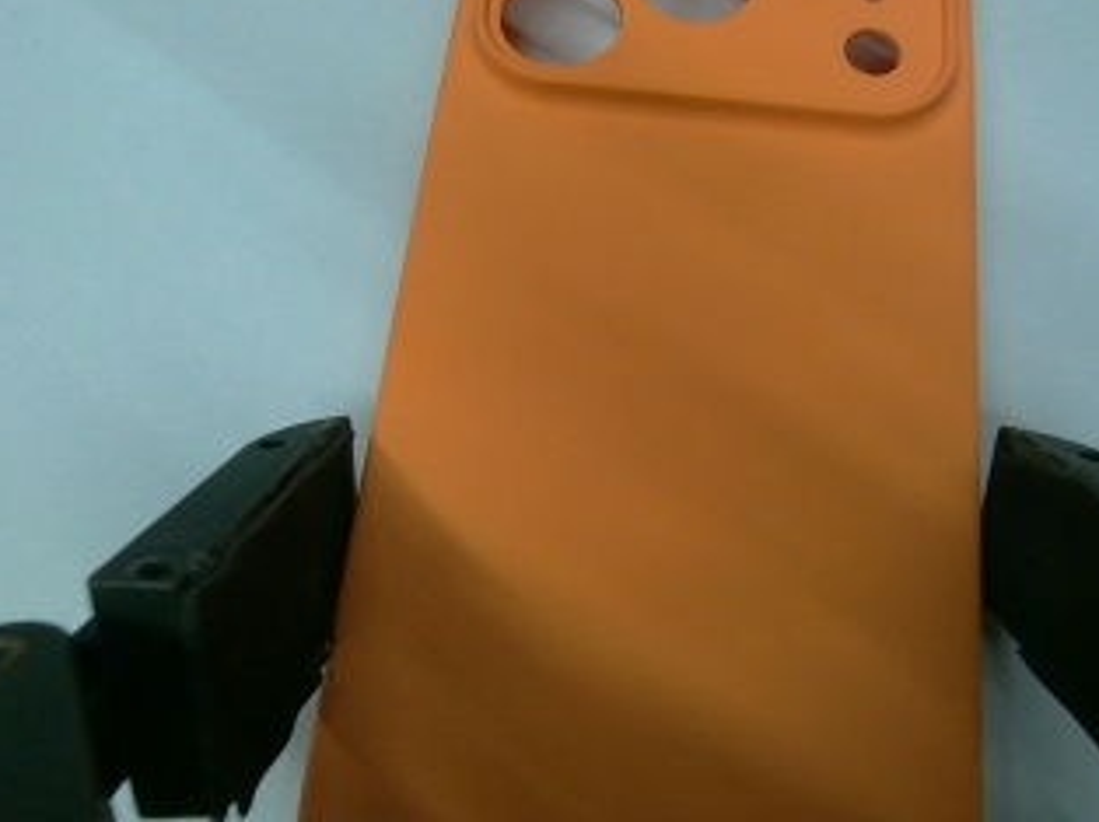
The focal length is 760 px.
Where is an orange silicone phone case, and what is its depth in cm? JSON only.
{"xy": [659, 603], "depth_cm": 7.7}
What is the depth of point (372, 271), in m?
0.11
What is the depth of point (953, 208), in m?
0.09
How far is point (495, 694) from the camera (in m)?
0.07
